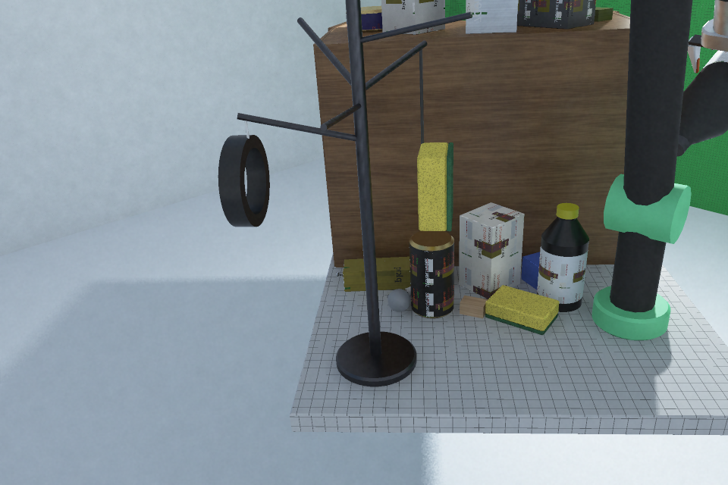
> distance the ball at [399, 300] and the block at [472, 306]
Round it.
0.11m.
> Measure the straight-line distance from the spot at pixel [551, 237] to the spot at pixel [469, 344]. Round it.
0.20m.
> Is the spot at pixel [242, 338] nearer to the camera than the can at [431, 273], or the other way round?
The can at [431, 273].
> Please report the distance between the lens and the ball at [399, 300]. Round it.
0.90m.
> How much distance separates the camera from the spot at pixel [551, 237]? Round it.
0.85m.
